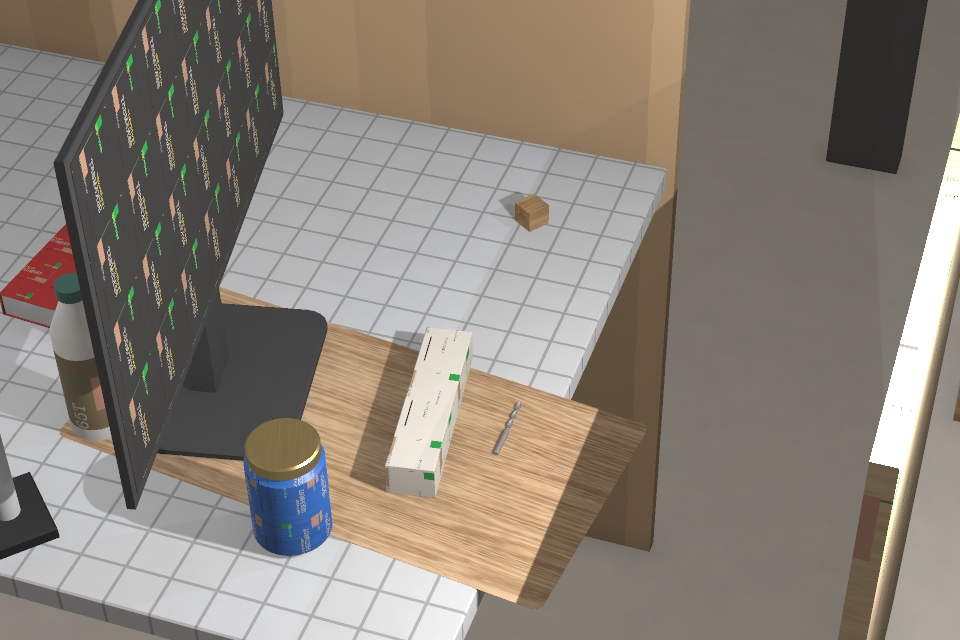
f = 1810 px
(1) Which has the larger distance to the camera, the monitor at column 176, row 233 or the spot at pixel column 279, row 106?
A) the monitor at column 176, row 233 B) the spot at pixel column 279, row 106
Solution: B
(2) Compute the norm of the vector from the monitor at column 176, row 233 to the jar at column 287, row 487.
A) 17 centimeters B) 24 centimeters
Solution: B
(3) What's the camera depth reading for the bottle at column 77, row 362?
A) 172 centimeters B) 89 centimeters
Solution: A
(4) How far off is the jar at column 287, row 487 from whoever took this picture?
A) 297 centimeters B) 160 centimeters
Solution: B
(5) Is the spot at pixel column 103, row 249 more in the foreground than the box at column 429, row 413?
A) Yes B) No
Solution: A
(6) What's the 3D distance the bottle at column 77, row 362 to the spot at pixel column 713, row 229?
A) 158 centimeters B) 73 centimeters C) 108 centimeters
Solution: A
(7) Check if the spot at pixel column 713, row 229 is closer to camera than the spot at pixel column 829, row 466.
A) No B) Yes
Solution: A
